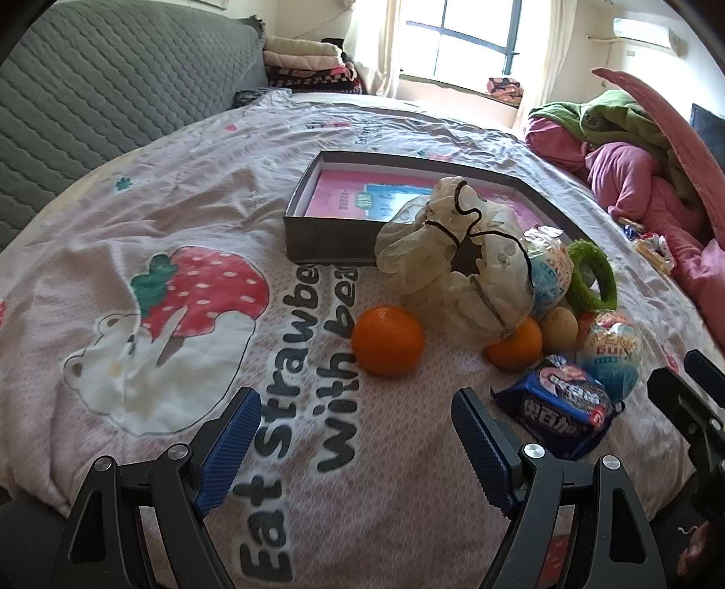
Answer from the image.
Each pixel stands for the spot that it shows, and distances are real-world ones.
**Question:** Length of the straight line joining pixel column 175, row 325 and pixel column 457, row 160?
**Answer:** 54.9 cm.

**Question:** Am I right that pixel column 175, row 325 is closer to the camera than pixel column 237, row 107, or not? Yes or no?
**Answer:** Yes.

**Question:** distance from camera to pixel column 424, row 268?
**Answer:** 14.7 cm.

